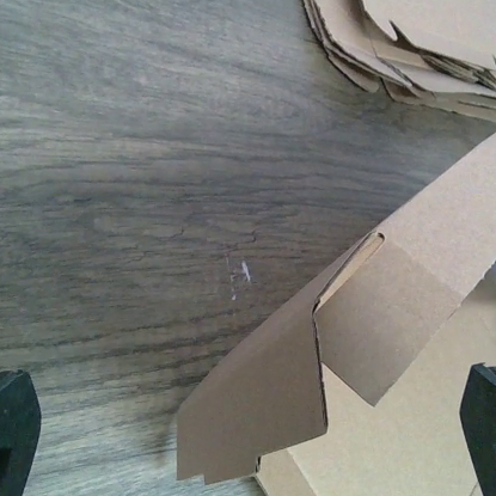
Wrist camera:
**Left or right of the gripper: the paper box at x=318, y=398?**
Right

